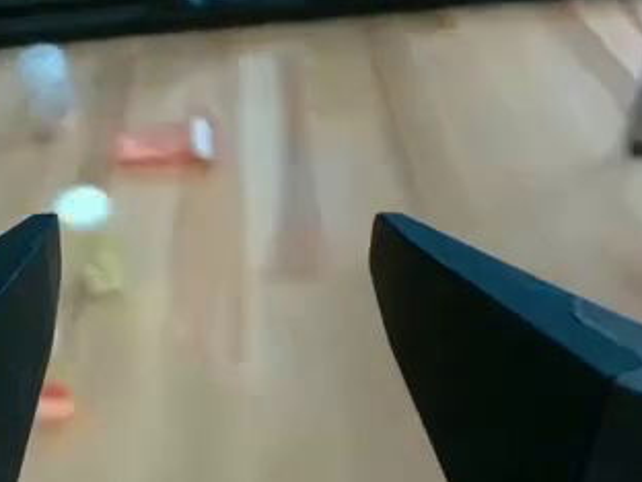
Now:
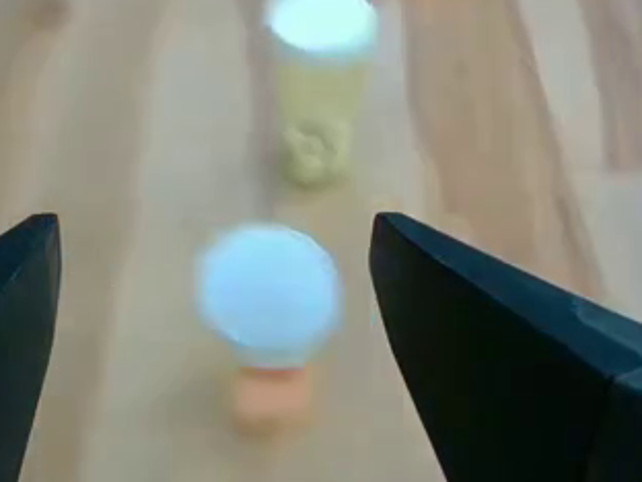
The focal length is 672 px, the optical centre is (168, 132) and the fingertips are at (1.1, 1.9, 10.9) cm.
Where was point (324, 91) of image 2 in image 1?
[117, 242]
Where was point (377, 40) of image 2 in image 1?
[158, 210]
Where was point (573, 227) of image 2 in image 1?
[240, 316]
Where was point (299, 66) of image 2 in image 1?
[105, 228]
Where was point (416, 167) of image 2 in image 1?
[163, 285]
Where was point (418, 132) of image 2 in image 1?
[170, 265]
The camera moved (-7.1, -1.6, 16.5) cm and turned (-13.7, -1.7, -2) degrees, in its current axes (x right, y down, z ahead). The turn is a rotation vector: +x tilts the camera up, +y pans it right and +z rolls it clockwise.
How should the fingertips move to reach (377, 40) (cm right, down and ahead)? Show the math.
Same point in image 1: (158, 210)
Lens distortion: small
Without the rotation = (158, 210) rotated by (13.7, 1.7, 2) degrees = (178, 49)
Parallax in x = 178 - 377 = -199 px
Pixels from centre = 178 - 168 = 10 px
Depth = (focal length * move right - pixels from centre * move ahead) / parallax = (672 * (-7.1) - 10 * 16.5) / (-199) = (-4771.2 - 165) / (-199) = -4936.2 / (-199) = 24.8 cm
Right of the camera = (x - centre x) * depth / focal length = (377 - 168) * 24.8 / 672 = 7.7 cm
Down from the camera = (y - centre y) * depth / focal length = (40 - 132) * 24.8 / 672 = -3.4 cm
From the fingertips = (right, down, depth) - fingertips = (7.7, -3.4, 24.8) - (1.1, 1.9, 10.9) = (6.6, -5.3, 13.9) cm
Would closing now pinch that exact spot? no
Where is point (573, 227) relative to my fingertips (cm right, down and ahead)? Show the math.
Same point in image 1: (240, 316)
Lens distortion: small
Without the rotation = (240, 316) rotated by (13.7, 1.7, 2) degrees = (254, 154)
Parallax in x = 254 - 573 = -319 px
Pixels from centre = 254 - 168 = 86 px
Depth = (focal length * move right - pixels from centre * move ahead) / parallax = (672 * (-7.1) - 86 * 16.5) / (-319) = (-4771.2 - 1419) / (-319) = -6190.2 / (-319) = 19.4 cm
Right of the camera = (x - centre x) * depth / focal length = (573 - 168) * 19.4 / 672 = 11.7 cm
Down from the camera = (y - centre y) * depth / focal length = (227 - 132) * 19.4 / 672 = 2.7 cm
From the fingertips = (right, down, depth) - fingertips = (11.7, 2.7, 19.4) - (1.1, 1.9, 10.9) = (10.6, 0.8, 8.5) cm
Would closing now pinch that exact spot? no
